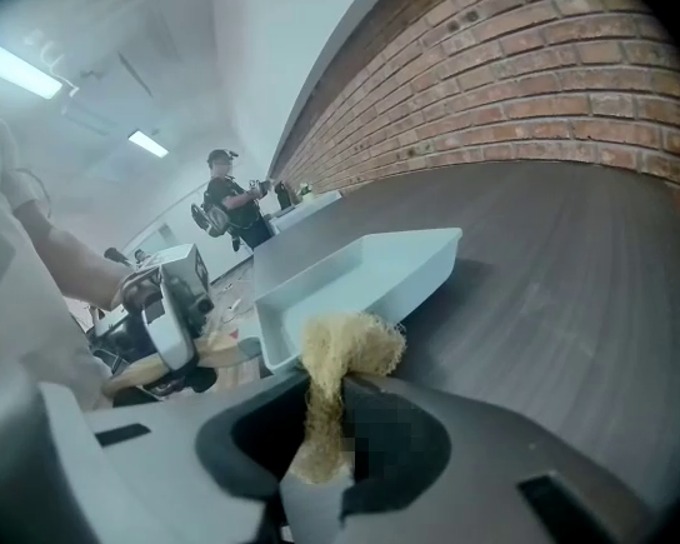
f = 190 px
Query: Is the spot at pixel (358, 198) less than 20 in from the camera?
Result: no
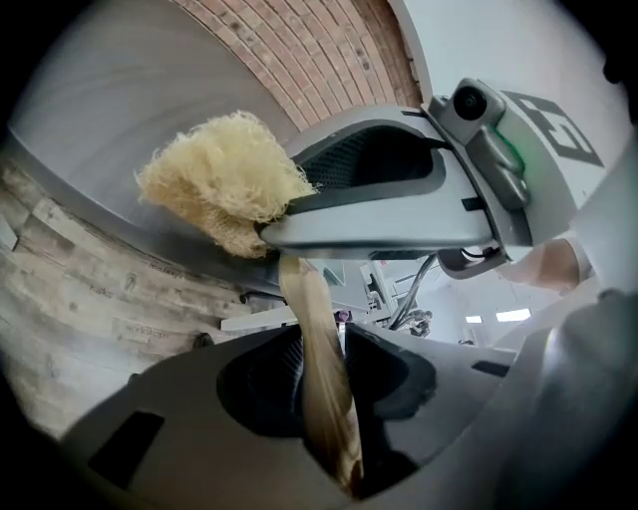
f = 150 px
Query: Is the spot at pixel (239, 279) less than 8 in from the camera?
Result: yes
